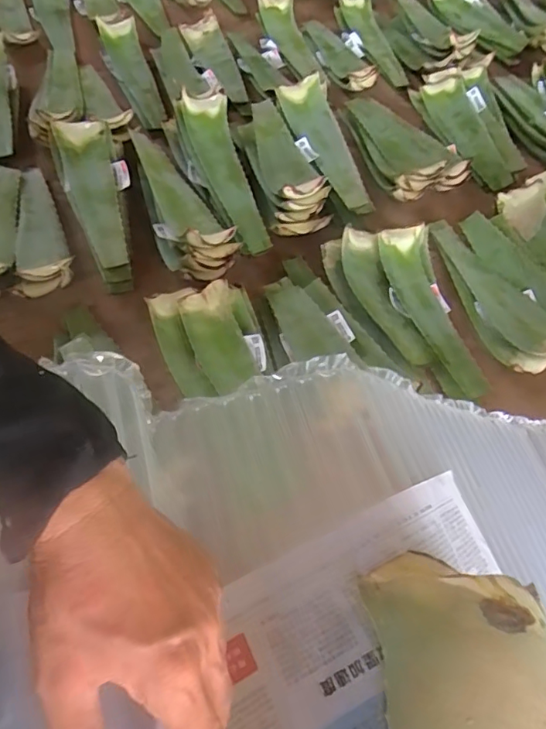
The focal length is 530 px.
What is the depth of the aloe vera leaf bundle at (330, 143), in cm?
126.5
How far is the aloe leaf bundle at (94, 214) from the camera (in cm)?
108.9
